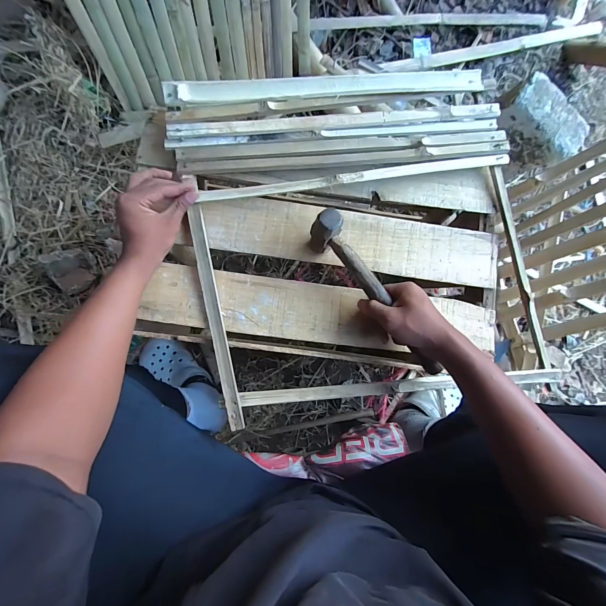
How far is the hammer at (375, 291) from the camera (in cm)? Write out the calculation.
Edge pixels: (322, 211), (430, 375)
Physical size across the view ~ 28.5 cm
Apparent size = sqrt((430 - 322)**2 + (375 - 211)**2) = 196 px
Focal length ~ 310 px
Depth = focal length * physical size / apparent size = 310 * 28.5 / 196 = 45.1 cm
